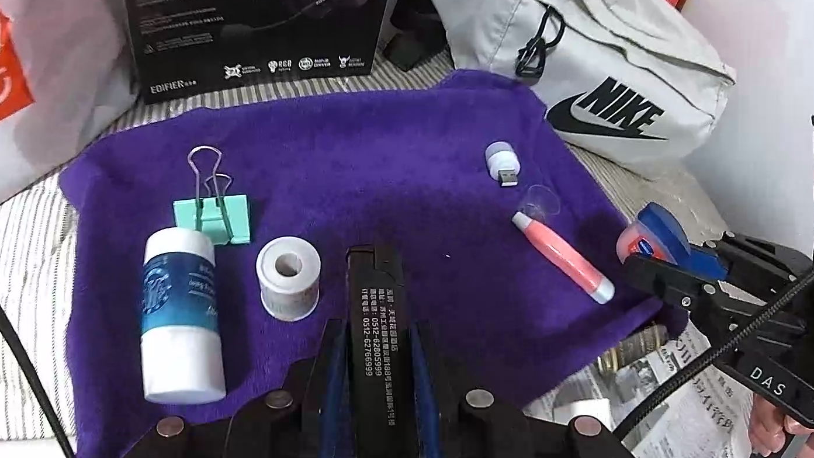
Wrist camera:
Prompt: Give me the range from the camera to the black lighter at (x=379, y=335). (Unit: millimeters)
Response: Approximately 117 millimeters.

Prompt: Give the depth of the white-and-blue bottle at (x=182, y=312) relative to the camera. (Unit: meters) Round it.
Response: It's 0.13 meters away.

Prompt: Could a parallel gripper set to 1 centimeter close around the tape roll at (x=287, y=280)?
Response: no

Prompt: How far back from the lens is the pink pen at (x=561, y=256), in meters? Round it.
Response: I'd estimate 0.21 meters.

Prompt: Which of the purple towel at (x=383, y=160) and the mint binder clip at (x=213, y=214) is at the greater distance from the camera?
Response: The purple towel is the more distant one.

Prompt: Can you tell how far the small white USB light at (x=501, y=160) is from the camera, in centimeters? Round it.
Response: Around 24 centimeters.

